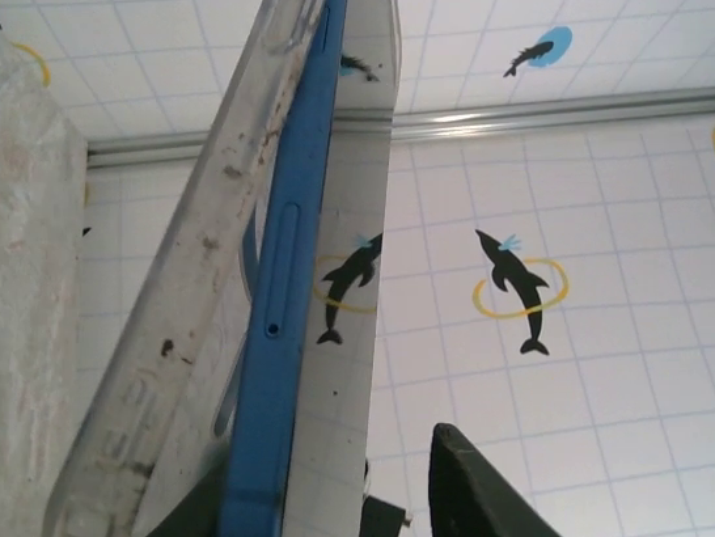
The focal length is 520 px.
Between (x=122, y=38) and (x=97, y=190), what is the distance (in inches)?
9.54

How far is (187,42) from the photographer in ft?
1.86

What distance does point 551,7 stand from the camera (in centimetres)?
59.6

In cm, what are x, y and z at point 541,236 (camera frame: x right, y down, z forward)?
(25.9, -4.5, 73.1)

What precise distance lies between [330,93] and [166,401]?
0.188 ft

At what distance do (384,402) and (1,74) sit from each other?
541mm

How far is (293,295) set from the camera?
0.257 feet

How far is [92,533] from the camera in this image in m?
0.06

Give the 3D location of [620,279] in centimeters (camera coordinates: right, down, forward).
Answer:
(36.3, 1.6, 71.6)

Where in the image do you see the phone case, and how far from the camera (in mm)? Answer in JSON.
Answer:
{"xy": [168, 316], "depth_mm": 68}

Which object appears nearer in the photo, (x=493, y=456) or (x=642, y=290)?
(x=493, y=456)

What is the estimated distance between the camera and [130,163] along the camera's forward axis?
28.07 inches

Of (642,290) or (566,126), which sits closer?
(642,290)

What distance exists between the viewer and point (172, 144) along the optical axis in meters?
0.71

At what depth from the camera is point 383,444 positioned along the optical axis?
629 mm

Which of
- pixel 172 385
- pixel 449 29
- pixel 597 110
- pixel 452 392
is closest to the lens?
pixel 172 385

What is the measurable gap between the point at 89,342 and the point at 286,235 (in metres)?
0.66

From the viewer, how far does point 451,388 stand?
0.66 meters
